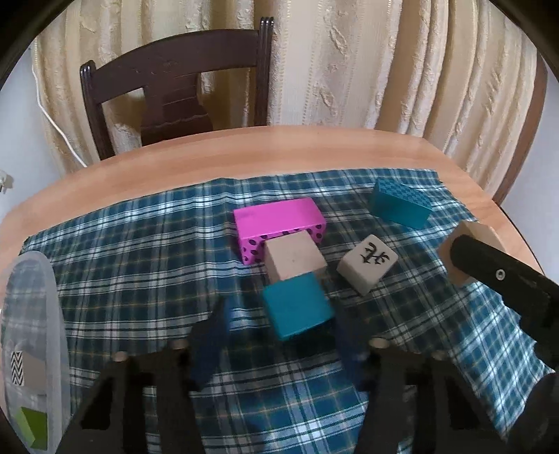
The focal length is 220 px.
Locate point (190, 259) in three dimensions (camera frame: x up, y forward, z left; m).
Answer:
(-0.010, 0.148, 0.066)

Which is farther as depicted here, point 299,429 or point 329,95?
point 329,95

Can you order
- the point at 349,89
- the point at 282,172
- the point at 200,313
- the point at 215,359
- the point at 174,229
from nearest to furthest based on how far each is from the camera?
the point at 215,359
the point at 200,313
the point at 174,229
the point at 282,172
the point at 349,89

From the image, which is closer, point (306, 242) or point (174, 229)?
point (306, 242)

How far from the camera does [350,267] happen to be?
0.443 ft

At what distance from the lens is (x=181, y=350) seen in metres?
0.070

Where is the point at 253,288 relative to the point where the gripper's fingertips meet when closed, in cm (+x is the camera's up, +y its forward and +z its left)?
(0.7, 0.7, 1.8)

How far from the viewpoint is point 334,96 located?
1.616ft

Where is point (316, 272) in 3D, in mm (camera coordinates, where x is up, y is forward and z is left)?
(-15, 118, -20)

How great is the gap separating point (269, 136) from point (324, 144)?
83mm

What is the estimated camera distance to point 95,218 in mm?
166

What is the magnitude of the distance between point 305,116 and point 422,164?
28.1 cm

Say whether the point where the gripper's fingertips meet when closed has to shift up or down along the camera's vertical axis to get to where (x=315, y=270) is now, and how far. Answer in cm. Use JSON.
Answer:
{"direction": "up", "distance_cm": 2.1}

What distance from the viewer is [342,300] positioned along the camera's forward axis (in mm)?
137

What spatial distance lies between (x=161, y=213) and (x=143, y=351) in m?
0.124

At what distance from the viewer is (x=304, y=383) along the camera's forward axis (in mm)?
101

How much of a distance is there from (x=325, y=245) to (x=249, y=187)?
3.71 inches

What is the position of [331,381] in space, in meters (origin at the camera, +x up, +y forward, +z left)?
(-0.076, 0.102, -0.028)

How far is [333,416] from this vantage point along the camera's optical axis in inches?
3.47

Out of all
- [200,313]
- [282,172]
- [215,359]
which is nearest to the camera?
[215,359]

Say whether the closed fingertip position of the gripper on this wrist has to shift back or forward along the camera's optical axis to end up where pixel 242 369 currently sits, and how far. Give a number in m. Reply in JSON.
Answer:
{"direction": "back", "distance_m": 0.027}

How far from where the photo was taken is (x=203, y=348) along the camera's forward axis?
0.074 meters

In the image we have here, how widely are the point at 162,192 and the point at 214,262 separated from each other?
10.4 cm

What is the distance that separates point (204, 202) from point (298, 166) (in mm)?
121

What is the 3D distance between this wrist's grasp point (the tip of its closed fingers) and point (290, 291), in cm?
2.6

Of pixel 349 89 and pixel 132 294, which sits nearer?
pixel 132 294

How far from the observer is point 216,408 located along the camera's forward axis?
8.8 centimetres
